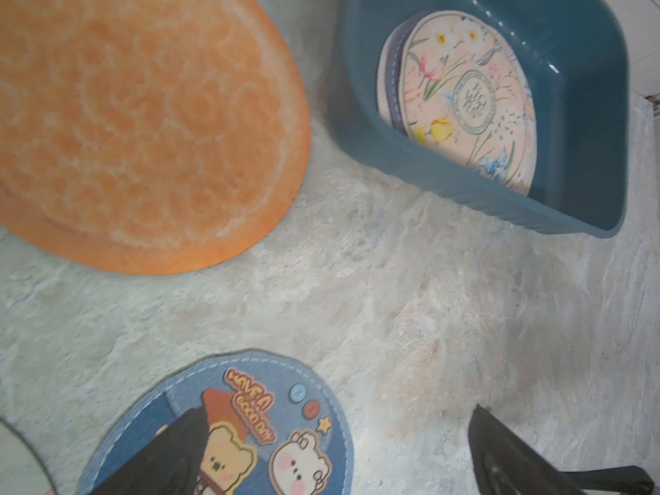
Prompt: What's the camera depth reading for the floral coaster at (433, 55)? Tell me briefly.
Response: About 271 mm from the camera.

Prompt: Could you estimate how far the blue cartoon coaster at (254, 429) is from the camera? Tell me briefly.
Response: It's about 198 mm away.

Prompt: From the oval emblem at (471, 101), how far is the blue cartoon coaster at (254, 429)? Tell me briefly.
Response: Somewhere around 342 mm.

Prompt: Distance between point (170, 279) and the floral coaster at (433, 55) please
Tell me briefly.
Response: About 297 mm apart.

Prompt: How far back is the oval emblem at (471, 101) relative to point (196, 434), as seen by the camera? Tell me briefly.
Response: Around 198 mm, I think.

Prompt: How much further away from here is point (618, 87) than point (156, 464)? Tell me briefly.
Response: Close to 247 mm.

Prompt: Which sits further from the lens, point (41, 208) or point (532, 378)? Tell me briefly.
Response: That's point (532, 378).

Prompt: How far from the camera would you say point (482, 106) is? Tell me briefly.
Response: About 289 mm.

